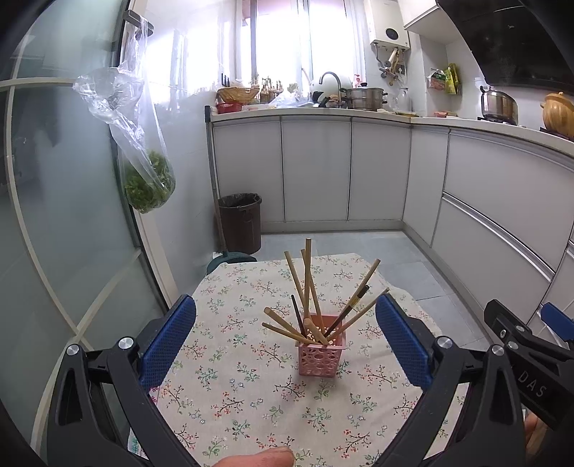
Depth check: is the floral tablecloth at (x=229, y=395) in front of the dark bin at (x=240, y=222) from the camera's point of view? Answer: yes
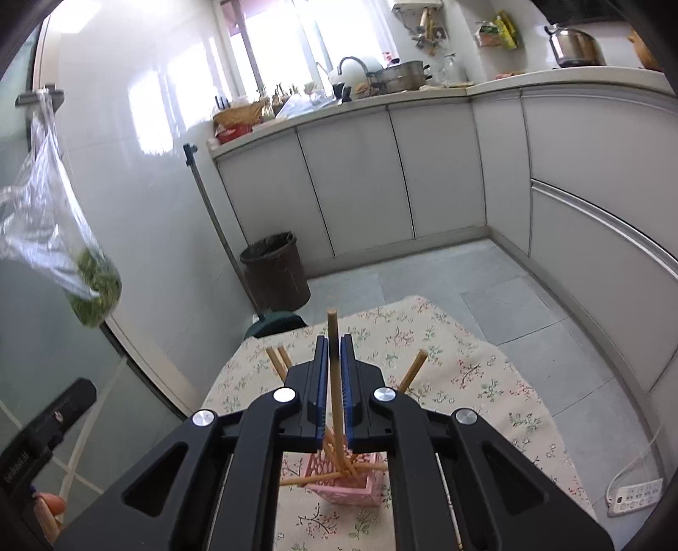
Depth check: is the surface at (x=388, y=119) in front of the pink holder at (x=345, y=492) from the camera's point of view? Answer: no
